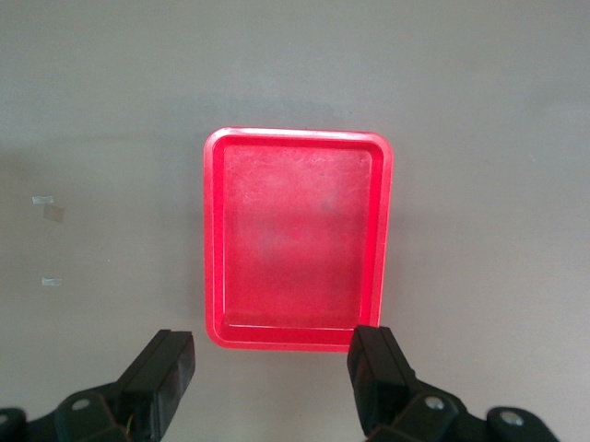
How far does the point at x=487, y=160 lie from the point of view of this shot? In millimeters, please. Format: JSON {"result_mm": 524}
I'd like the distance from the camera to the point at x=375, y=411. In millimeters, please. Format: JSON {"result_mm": 146}
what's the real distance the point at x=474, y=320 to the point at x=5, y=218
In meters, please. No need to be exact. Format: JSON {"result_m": 0.75}
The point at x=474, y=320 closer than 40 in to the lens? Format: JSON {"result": true}
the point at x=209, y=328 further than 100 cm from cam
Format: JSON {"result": false}
